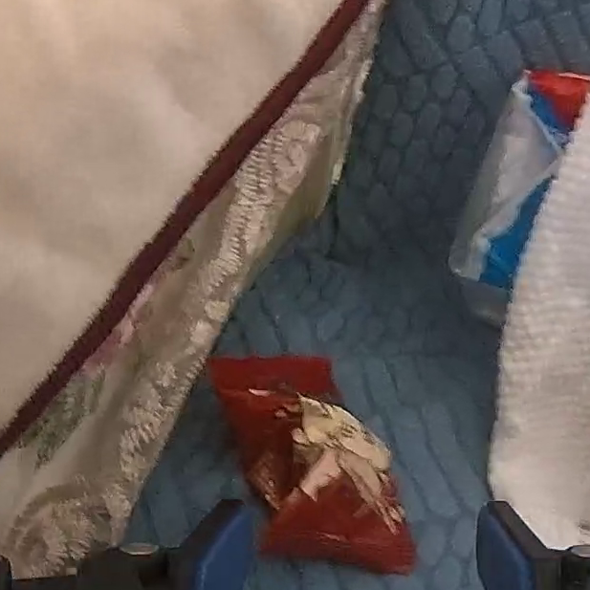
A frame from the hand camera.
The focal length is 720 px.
What's the minimum gripper opening that fits around the red snack packet at pixel x=305, y=450 in millimetres? A rough figure will do. 37 mm
Measure longest side of the red snack packet at pixel x=305, y=450. (Unit: millimetres) A rough figure will do. 60 mm
Estimate the distance between the camera and the red snack packet at pixel x=305, y=450. (Unit: millimetres) A rough figure will do. 188 mm
